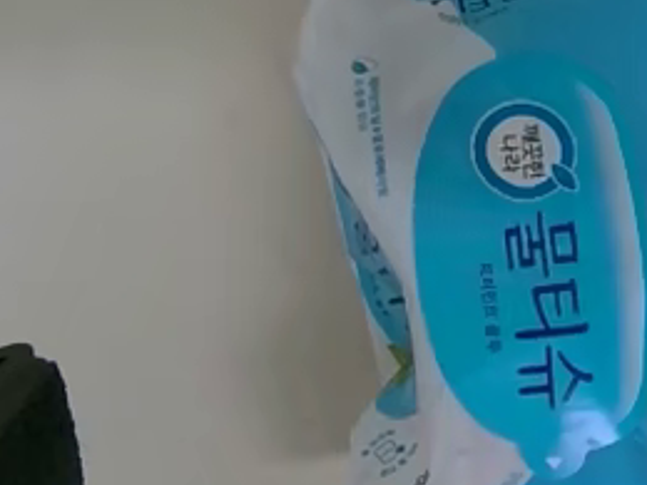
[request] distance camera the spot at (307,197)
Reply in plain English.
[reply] Measured from the camera, the spot at (307,197) is 24.3 cm away.
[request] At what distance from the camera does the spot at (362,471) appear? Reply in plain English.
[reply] Looking through the camera, the spot at (362,471) is about 20.4 cm away.
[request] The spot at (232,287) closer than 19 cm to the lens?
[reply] No
